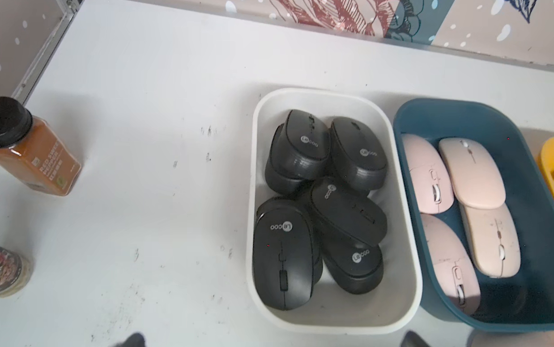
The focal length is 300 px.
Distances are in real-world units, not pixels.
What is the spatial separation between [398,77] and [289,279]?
366 millimetres

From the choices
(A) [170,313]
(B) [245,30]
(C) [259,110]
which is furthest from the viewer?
(B) [245,30]

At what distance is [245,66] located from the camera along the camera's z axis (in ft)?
1.497

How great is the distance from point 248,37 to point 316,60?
11.4 centimetres

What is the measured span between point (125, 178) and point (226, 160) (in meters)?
0.121

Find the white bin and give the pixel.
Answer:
(331, 321)

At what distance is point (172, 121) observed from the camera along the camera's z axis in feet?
1.302

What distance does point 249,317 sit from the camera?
1.001ft

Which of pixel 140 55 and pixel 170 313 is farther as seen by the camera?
pixel 140 55

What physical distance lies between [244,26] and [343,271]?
38.9 cm

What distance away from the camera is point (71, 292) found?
0.963 feet

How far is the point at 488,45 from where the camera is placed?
0.562 m

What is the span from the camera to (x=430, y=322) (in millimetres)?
326

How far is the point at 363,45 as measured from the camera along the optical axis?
20.10 inches

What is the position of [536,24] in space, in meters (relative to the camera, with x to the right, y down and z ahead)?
(0.445, -0.239, 0.528)

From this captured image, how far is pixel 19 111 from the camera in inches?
10.08

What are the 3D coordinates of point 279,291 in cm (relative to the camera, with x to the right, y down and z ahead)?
(0.2, 9.9, 27.2)

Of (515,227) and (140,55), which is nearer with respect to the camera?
(515,227)

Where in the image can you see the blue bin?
(531, 316)
